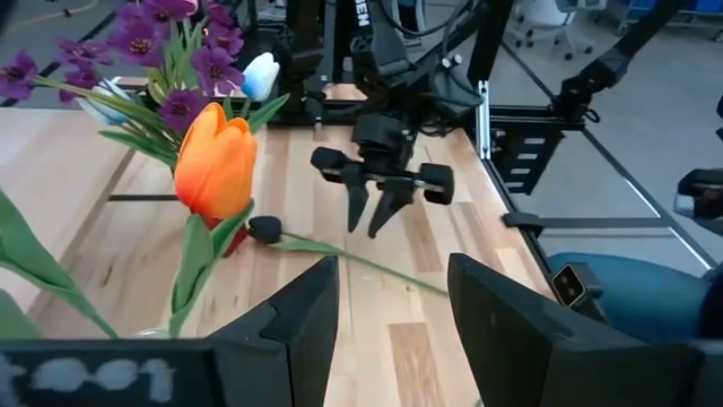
Measured from the camera, pixel 698,268 is 171 cm away.
Seen from the camera, pixel 661,192 lies at a depth of 212 cm.
The real-world distance between pixel 577,199 and pixel 654,80 is approximately 231 cm.
The direct distance between pixel 645,136 and pixel 661,192 works out to 70 cm.
Of the two, pixel 645,136 and pixel 45,267, the farther is pixel 645,136.
Judging by eye, pixel 654,80 is 334 cm from the camera.
Pixel 45,267 and pixel 698,268 are 233 cm apart.
